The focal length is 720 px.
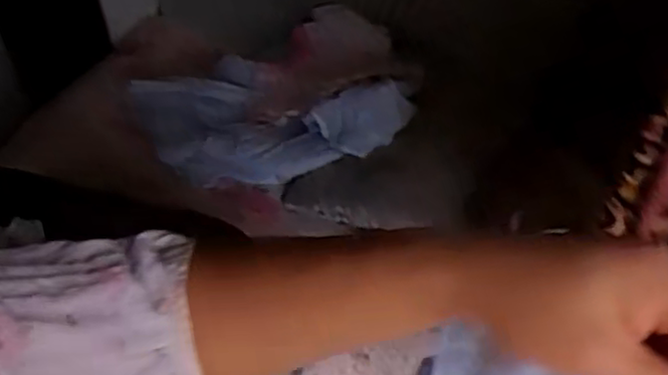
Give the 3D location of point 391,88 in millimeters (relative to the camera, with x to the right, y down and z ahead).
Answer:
(89, -153, 1114)

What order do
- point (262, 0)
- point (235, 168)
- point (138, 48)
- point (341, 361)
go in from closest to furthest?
1. point (341, 361)
2. point (235, 168)
3. point (138, 48)
4. point (262, 0)

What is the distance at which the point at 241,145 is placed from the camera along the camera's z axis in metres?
1.219

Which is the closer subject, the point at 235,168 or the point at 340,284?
the point at 340,284

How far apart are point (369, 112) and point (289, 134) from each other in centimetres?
19.6

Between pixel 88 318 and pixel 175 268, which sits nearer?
pixel 88 318

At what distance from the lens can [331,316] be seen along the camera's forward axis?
1.117ft

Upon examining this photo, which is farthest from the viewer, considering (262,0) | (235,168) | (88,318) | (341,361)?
(262,0)

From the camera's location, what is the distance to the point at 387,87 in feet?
3.666

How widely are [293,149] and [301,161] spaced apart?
24 mm

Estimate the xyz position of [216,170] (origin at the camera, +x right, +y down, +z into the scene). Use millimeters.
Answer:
(-205, -30, 1252)

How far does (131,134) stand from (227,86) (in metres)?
0.201

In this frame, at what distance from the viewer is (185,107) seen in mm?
1330

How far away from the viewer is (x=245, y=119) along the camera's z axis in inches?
50.11

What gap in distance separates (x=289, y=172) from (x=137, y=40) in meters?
0.514

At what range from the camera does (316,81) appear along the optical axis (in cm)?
123.6

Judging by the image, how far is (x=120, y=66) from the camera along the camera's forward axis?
53.81 inches

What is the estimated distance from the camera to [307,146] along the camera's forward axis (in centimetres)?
118.6

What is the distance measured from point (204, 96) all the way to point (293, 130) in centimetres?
21.2

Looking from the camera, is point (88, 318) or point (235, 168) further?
point (235, 168)

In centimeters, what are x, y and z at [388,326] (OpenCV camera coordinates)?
(2.5, 6.4, 32.9)

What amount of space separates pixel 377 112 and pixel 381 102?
0.72 inches

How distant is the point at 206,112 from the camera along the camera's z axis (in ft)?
4.352
